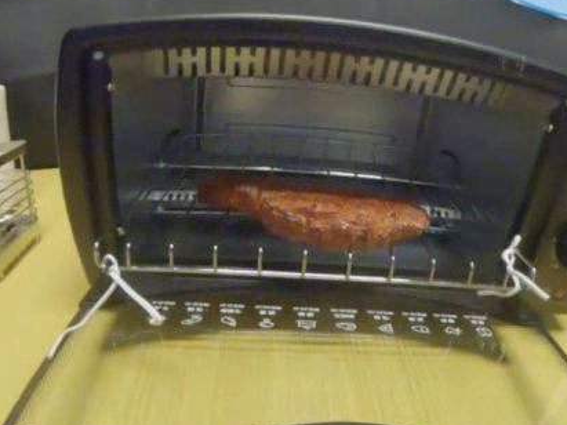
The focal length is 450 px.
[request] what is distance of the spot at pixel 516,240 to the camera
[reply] About 10.1 inches.
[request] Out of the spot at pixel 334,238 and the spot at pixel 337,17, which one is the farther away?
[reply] The spot at pixel 337,17.
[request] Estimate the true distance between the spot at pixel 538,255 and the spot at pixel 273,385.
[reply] About 7.6 inches.
